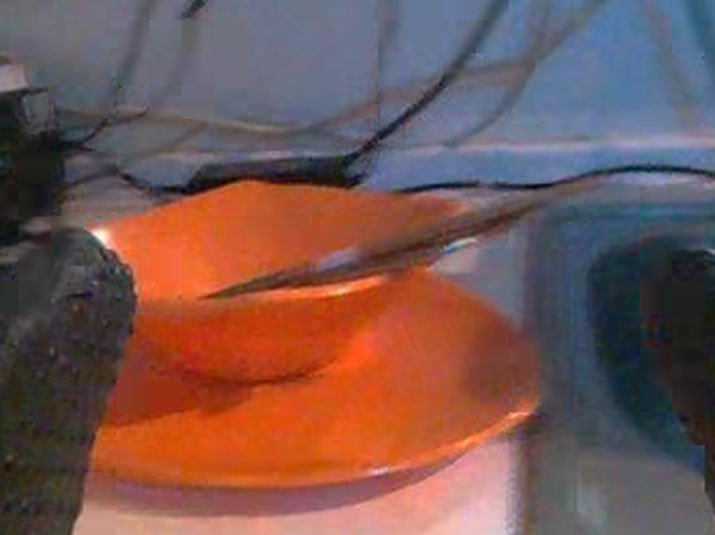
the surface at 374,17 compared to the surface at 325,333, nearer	The surface at 325,333.
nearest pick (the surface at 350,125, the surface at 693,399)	The surface at 693,399.
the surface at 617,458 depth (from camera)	12.2 inches.
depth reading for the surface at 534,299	18.3 inches.
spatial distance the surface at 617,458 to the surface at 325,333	4.8 inches.
